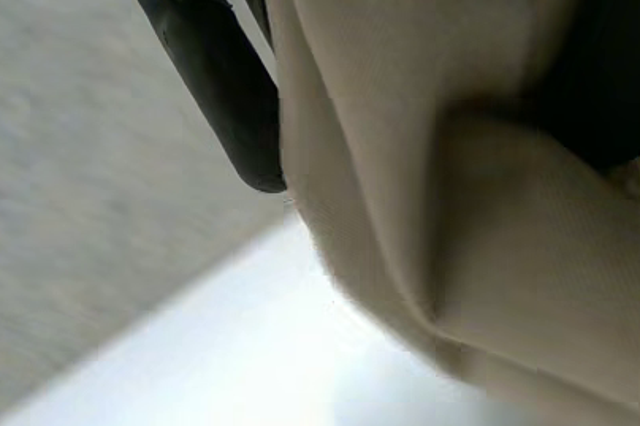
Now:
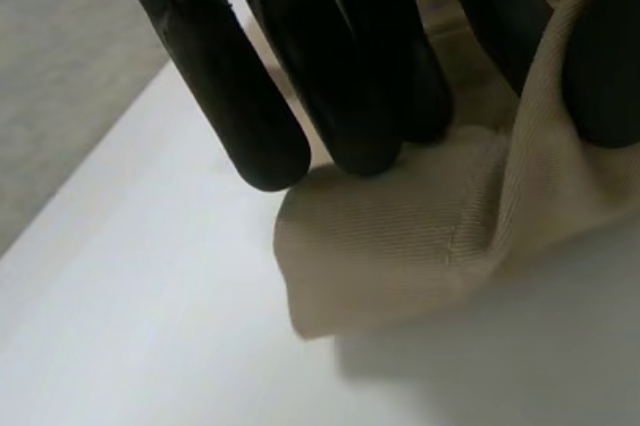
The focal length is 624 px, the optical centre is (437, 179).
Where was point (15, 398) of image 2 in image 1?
out of view
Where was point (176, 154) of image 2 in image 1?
[270, 317]
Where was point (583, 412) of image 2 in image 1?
out of view
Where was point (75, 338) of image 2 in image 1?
out of view
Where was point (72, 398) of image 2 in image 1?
out of view
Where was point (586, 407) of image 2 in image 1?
out of view
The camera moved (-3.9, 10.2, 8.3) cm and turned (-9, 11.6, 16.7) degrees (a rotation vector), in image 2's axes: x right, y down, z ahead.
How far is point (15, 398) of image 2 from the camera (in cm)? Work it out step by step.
In image 1: out of view, so can't triangulate
Depth ≈ 33.5 cm
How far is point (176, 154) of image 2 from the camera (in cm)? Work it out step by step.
In image 1: (270, 317)
Lens distortion: small
Corrected for the turn = (270, 317) rotated by (9, -11.6, -16.7) degrees = (170, 286)
Disparity in y = 286 − 154 = 132 px
Pixels from centre = 286 − 179 = 107 px
Depth = (focal length × move down − pixels from centre × move ahead) ÷ disparity = (624 × 10.2 − 107 × 8.3) ÷ 132 = (6364.8 − 888.1) ÷ 132 = 5476.7 ÷ 132 = 41.5 cm
